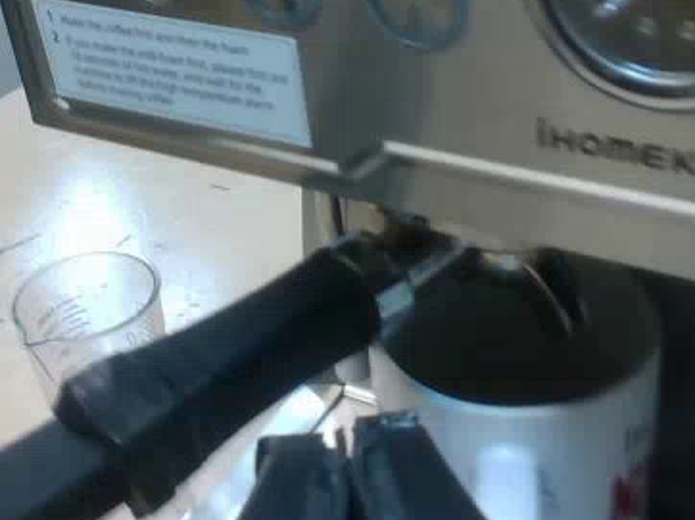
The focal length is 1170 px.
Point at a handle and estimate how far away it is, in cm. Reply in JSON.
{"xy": [154, 407], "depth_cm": 23.9}
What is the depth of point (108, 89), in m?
0.266
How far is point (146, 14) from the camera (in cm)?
24.7
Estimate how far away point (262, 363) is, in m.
0.254
